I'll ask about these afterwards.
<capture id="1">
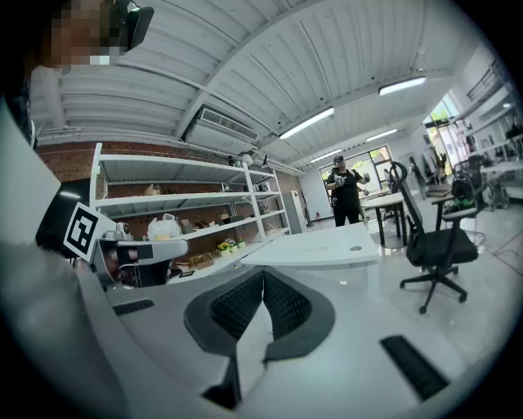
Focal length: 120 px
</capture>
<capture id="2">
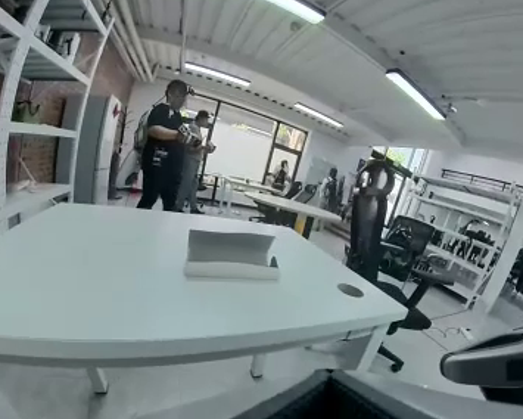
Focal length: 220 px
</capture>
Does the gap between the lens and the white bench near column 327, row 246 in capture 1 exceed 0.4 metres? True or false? True.
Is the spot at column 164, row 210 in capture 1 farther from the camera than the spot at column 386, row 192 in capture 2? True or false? True.
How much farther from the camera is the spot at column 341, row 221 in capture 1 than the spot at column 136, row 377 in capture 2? 1.26 metres.
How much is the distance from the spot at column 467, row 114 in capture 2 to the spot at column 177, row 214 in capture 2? 4.08 metres.
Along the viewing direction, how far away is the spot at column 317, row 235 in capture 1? 0.94 metres.
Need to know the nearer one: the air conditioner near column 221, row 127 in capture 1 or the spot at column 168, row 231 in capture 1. The spot at column 168, row 231 in capture 1.
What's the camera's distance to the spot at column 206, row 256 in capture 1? 1.40 metres.
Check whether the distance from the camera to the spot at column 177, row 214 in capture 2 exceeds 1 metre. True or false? False.
